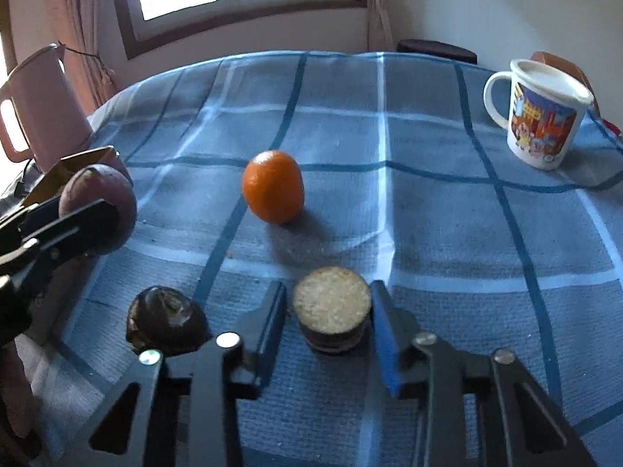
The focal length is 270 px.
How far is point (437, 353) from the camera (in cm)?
6.8
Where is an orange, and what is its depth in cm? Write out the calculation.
Location: (273, 192)
Edge pixels: (265, 151), (279, 224)
Size in pixels = sqrt((279 - 265)^2 + (224 - 151)^2) = 74 px
Real size: about 4.7 cm
Depth = focal length * real size / size in pixels = 270 * 4.7 / 74 = 17.1 cm
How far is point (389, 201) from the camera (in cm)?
17.9
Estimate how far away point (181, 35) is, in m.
0.907
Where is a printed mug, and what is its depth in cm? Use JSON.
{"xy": [540, 119], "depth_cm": 18.0}
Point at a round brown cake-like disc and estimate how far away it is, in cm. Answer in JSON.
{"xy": [332, 315], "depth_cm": 10.5}
